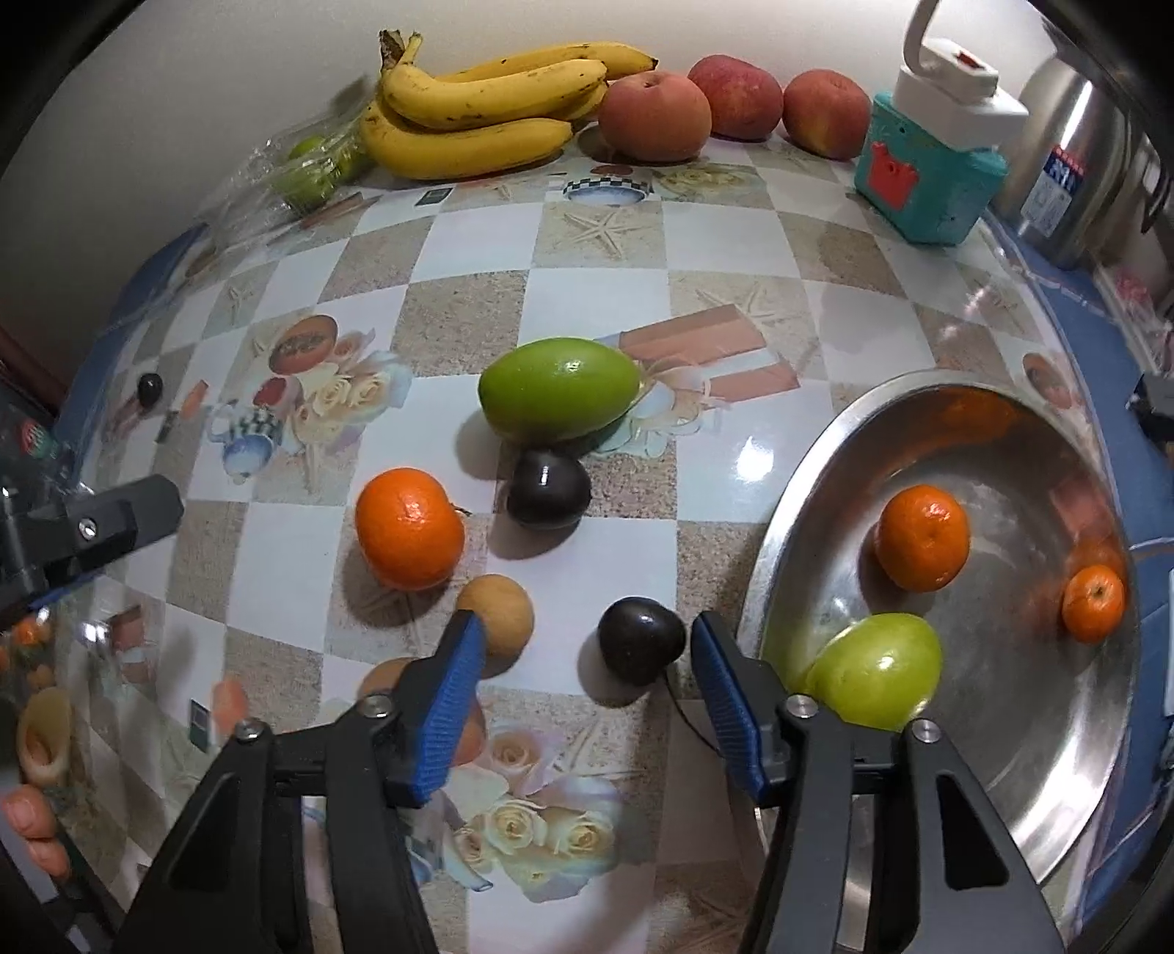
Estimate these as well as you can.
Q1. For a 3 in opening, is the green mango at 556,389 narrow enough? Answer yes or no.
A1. yes

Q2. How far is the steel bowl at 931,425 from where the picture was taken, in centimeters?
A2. The camera is 13.7 cm from the steel bowl at 931,425.

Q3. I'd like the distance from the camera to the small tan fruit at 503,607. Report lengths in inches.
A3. The camera is 5.2 in from the small tan fruit at 503,607.

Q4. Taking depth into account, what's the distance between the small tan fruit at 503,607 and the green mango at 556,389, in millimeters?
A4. I'd say 71 mm.

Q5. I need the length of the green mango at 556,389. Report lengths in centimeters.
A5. Somewhere around 5.6 cm.

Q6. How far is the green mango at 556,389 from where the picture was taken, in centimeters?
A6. Looks like 14.2 cm.

